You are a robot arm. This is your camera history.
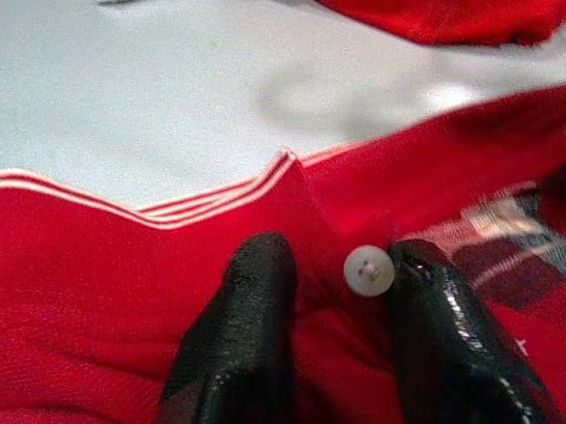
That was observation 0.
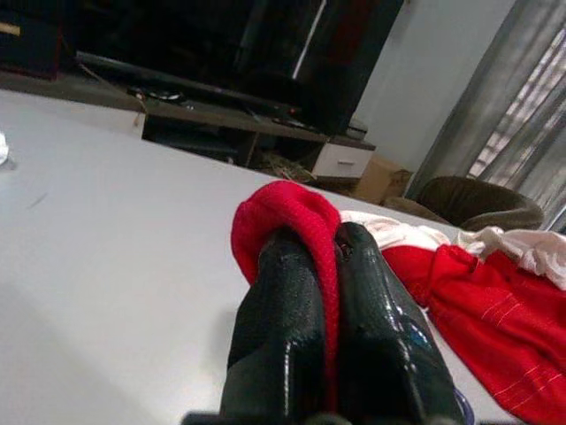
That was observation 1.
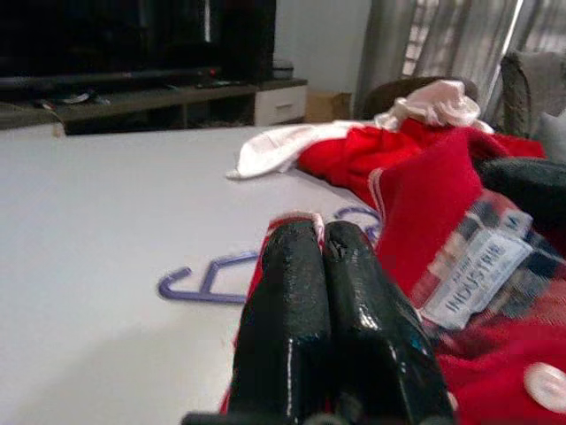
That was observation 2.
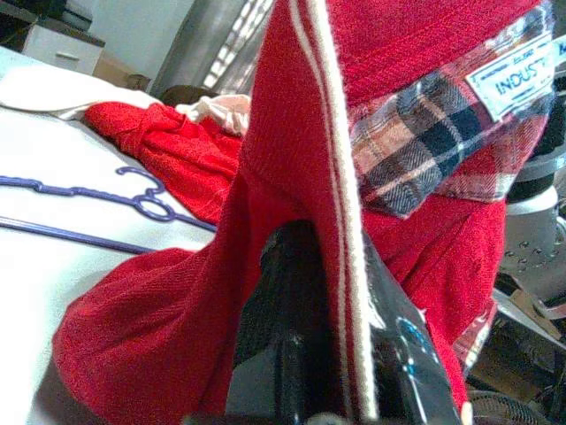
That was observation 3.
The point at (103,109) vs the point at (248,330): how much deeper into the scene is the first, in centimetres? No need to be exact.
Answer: 39 centimeters
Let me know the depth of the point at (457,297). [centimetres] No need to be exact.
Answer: 15 centimeters
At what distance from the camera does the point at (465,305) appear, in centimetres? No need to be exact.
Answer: 15 centimeters
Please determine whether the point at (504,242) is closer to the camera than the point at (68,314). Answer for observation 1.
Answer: no
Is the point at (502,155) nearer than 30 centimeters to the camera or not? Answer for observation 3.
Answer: yes
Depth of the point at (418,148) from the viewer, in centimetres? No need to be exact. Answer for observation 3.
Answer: 11 centimeters
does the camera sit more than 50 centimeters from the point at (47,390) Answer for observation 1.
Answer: no
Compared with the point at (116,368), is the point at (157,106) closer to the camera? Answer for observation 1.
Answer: no
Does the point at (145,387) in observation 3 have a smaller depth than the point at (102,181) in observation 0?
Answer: yes
